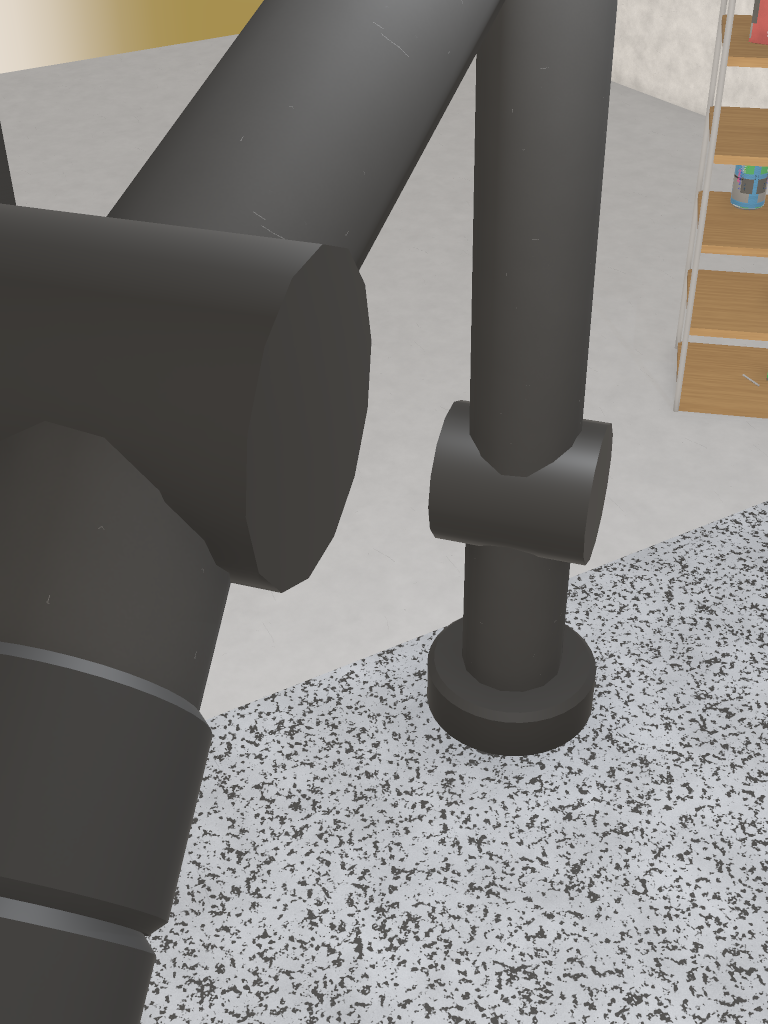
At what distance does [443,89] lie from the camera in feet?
1.157

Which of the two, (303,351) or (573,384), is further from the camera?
(573,384)

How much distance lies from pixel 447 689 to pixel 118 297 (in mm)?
521

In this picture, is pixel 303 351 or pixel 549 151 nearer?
pixel 303 351

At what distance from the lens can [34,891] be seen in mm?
223

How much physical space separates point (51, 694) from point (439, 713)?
0.545m

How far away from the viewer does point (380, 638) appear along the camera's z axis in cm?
207.9

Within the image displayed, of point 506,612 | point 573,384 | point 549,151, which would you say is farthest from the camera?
point 506,612

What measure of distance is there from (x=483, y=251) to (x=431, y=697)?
290mm

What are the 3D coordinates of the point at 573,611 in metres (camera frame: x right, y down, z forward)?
(0.126, 0.066, 0.858)

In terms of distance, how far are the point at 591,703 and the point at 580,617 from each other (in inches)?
3.78

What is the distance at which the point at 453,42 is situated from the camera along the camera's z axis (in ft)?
1.167

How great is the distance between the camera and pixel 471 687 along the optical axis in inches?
29.54

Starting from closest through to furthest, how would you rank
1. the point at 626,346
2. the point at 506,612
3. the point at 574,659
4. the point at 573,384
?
the point at 573,384 → the point at 506,612 → the point at 574,659 → the point at 626,346

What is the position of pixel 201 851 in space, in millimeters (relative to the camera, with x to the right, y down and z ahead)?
(-99, 184, 700)

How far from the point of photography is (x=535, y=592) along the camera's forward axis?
2.313 feet

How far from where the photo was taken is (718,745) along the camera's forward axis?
29.85 inches

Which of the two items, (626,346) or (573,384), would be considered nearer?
(573,384)

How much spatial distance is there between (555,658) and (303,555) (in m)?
0.478

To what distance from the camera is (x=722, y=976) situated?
633 millimetres

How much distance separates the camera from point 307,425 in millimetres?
278

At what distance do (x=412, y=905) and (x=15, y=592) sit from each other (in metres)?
0.473

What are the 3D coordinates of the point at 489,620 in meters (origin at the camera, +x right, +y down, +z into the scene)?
(0.059, 0.061, 0.722)
